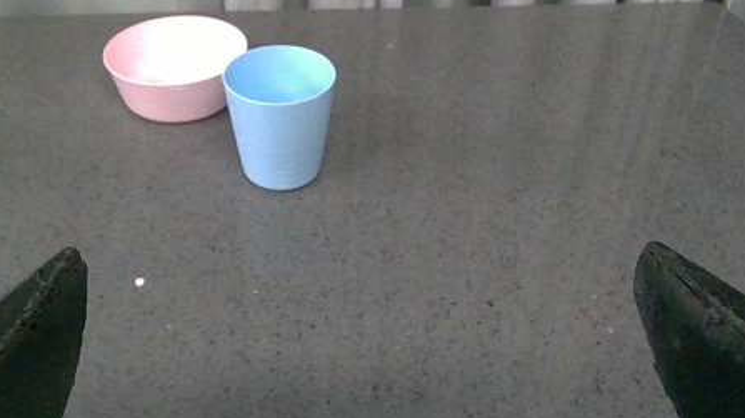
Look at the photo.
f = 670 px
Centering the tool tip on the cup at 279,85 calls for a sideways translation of 28 mm to the left.
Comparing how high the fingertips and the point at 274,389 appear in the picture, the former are higher.
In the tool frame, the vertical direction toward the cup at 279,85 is down.
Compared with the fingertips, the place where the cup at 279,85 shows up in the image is higher.
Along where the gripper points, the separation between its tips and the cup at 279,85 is 360 mm.
